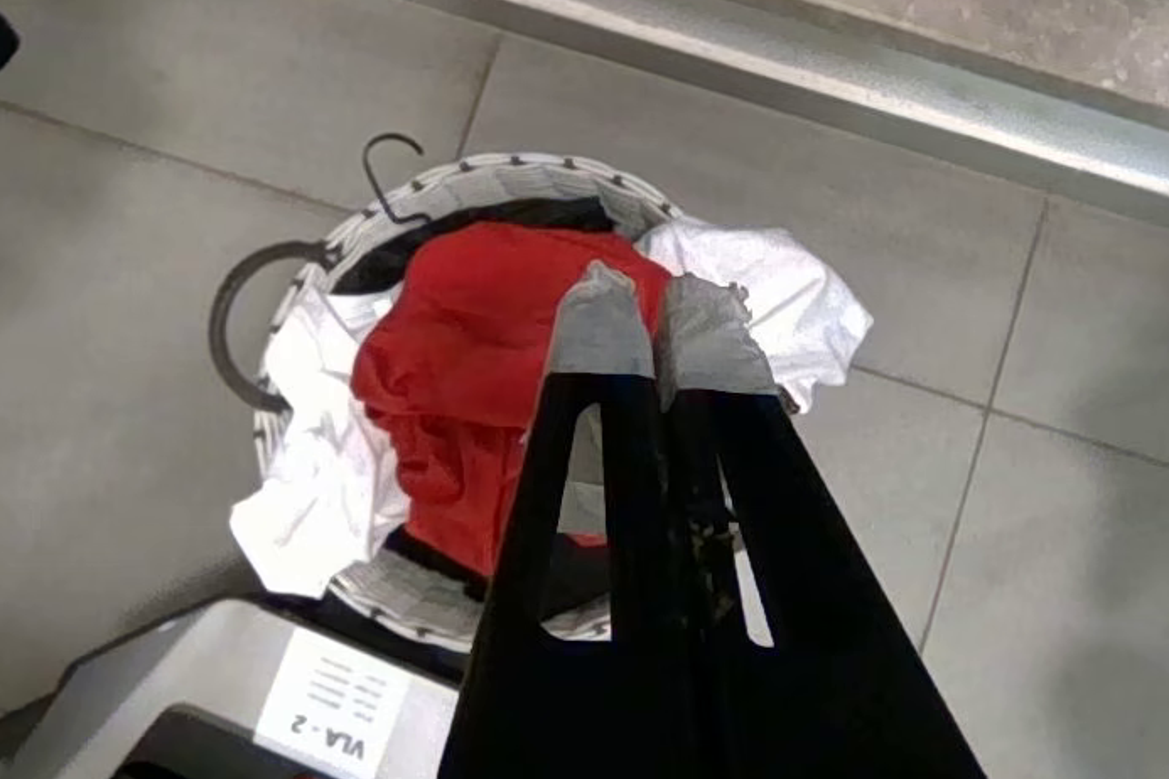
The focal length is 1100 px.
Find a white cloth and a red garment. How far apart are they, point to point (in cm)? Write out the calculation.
White cloth: pixel (808, 326), depth ≈ 76.5 cm
Red garment: pixel (449, 365), depth ≈ 70.3 cm
Difference across the image ≈ 24.6 cm
Depth difference = 76.5 − 70.3 = 6.2 cm
Total distance = √(difference across the image² + depth difference²) = √(24.6² + 6.2²) = 25.4 cm
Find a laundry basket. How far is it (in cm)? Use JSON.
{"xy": [388, 587], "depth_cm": 80.2}
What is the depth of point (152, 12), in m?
1.191
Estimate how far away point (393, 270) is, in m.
0.843
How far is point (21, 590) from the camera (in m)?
1.123
